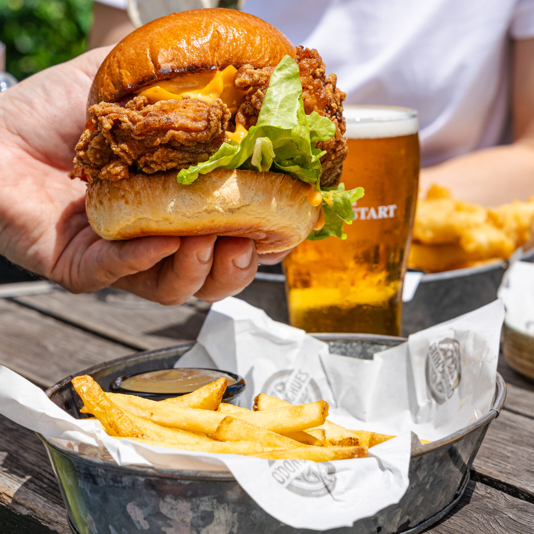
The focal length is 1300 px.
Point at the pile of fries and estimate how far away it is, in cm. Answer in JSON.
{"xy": [226, 424], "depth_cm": 54.4}
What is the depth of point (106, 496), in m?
0.515
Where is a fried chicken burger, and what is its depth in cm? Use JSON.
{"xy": [215, 134], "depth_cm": 60.8}
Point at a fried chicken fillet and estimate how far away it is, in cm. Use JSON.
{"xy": [199, 126], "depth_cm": 60.0}
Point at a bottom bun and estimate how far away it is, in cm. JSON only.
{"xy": [205, 208], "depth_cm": 61.8}
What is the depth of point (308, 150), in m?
0.621
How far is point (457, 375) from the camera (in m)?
0.608
